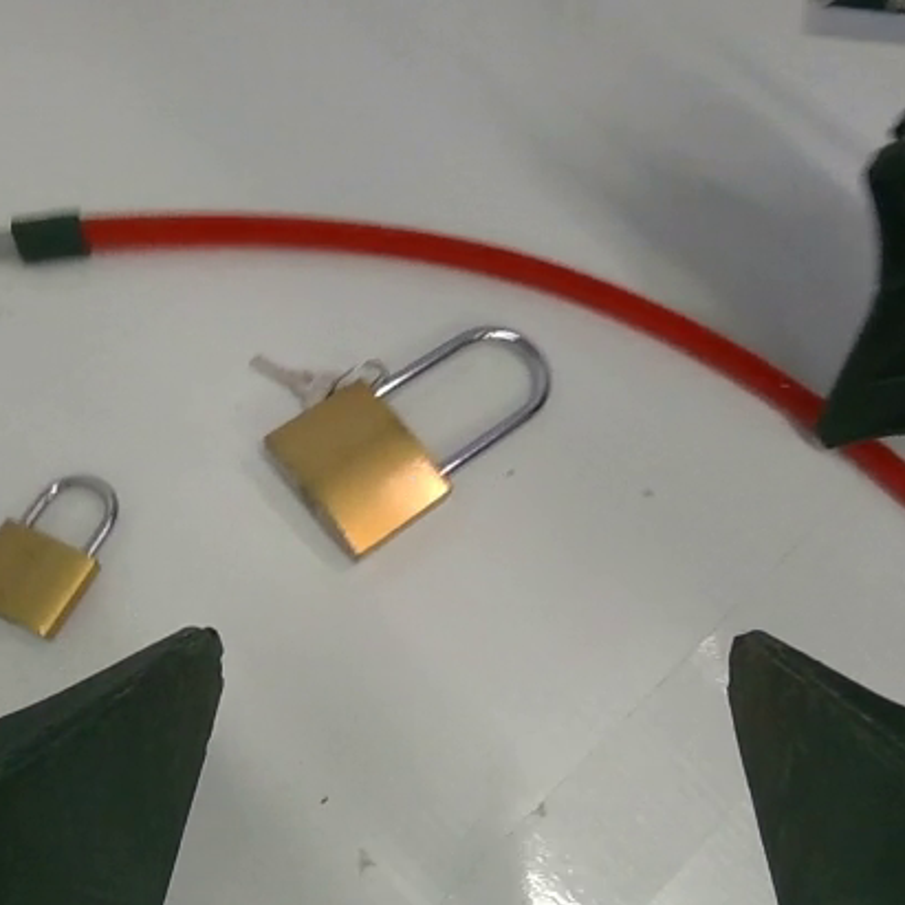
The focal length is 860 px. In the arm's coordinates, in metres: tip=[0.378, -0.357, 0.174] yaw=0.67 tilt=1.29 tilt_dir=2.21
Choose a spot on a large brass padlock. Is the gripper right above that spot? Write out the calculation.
Large brass padlock: pixel (357, 467)
Where the gripper would land: (417, 776)
Gap right in the image ≈ -0.026 m
Gap up in the image ≈ 0.105 m
Image right, in the arm's axes = (cos(yaw), sin(yaw)) = (cos(0.67), sin(0.67)) = (0.784, 0.621)
Image up, in the arm's axes = (-sin(yaw), cos(yaw)) = (-0.621, 0.784)
Move = gap right * image right + gap up * image up = -0.026 * (0.784, 0.621) + 0.105 * (-0.621, 0.784) = (-0.086, 0.066) m
New position = tip + move = (0.378, -0.357) + (-0.086, 0.066) = (0.292, -0.291) m
Distance to move = sqrt((-0.086)^2 + 0.066^2) = 0.108 m
Lined up (within 0.02 m)? 0.108 >= 0.02, so no
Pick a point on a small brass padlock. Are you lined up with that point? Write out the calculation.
Small brass padlock: pixel (27, 567)
Where the gripper would land: (417, 776)
Gap right in the image ≈ -0.136 m
Gap up in the image ≈ 0.065 m
Image right, in the arm's axes = (cos(yaw), sin(yaw)) = (cos(0.67), sin(0.67)) = (0.784, 0.621)
Image up, in the arm's axes = (-sin(yaw), cos(yaw)) = (-0.621, 0.784)
Move = gap right * image right + gap up * image up = -0.136 * (0.784, 0.621) + 0.065 * (-0.621, 0.784) = (-0.147, -0.033) m
New position = tip + move = (0.378, -0.357) + (-0.147, -0.033) = (0.231, -0.390) m
Distance to move = sqrt((-0.147)^2 + (-0.033)^2) = 0.151 m
Lined up (within 0.02 m)? 0.151 >= 0.02, so no
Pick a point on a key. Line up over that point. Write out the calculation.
Key: pixel (300, 382)
Where the gripper would land: (417, 776)
Gap right in the image ≈ -0.052 m
Gap up in the image ≈ 0.150 m
Image right, in the arm's axes = (cos(yaw), sin(yaw)) = (cos(0.67), sin(0.67)) = (0.784, 0.621)
Image up, in the arm's axes = (-sin(yaw), cos(yaw)) = (-0.621, 0.784)
Move = gap right * image right + gap up * image up = -0.052 * (0.784, 0.621) + 0.150 * (-0.621, 0.784) = (-0.134, 0.085) m
New position = tip + move = (0.378, -0.357) + (-0.134, 0.085) = (0.244, -0.272) m
Distance to move = sqrt((-0.134)^2 + 0.085^2) = 0.159 m
Lined up before the move (within 0.02 m)? 0.159 >= 0.02, so no
